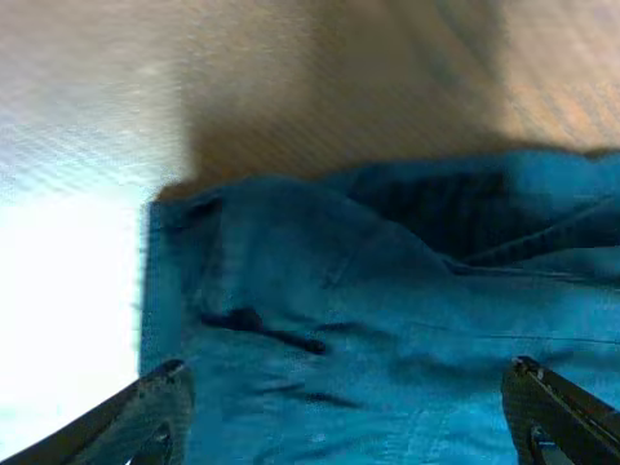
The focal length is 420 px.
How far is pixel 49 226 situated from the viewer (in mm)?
151

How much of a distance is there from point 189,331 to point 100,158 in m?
0.070

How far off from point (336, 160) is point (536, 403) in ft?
0.388

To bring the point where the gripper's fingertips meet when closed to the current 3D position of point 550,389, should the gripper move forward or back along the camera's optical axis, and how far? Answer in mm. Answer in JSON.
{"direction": "back", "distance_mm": 20}

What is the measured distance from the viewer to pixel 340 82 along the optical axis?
0.165 m

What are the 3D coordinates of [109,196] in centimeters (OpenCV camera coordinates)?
(-7.0, -1.2, 15.4)

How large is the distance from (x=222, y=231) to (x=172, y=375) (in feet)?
0.243

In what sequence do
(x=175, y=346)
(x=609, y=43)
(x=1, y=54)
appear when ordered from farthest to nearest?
(x=609, y=43)
(x=175, y=346)
(x=1, y=54)

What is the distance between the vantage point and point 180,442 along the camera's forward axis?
0.094 meters

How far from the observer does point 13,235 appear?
5.88 inches

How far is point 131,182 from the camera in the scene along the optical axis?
0.507 feet

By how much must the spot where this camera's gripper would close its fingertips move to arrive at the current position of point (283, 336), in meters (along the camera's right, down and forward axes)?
(-0.018, 0.007, 0.072)

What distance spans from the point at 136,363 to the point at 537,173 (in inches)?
7.77

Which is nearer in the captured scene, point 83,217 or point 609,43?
point 83,217

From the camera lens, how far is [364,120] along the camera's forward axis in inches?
6.73

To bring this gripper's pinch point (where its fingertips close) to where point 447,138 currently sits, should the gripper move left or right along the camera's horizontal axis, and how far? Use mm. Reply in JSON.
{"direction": "right", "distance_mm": 53}

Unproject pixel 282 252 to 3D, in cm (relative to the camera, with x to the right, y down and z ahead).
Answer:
(-1.0, 0.7, 15.9)

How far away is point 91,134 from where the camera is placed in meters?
0.149

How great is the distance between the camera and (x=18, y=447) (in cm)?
16.3

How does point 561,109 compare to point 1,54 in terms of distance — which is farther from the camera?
point 561,109

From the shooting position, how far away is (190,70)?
152mm

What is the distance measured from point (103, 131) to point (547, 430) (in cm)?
15.4

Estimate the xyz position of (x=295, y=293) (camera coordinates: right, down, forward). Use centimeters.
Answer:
(-0.5, 2.3, 16.2)

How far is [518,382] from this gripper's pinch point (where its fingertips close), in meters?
0.037

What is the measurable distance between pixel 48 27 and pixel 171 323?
4.19 inches

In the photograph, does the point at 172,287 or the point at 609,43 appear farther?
the point at 609,43

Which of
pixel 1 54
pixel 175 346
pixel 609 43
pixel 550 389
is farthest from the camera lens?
pixel 609 43
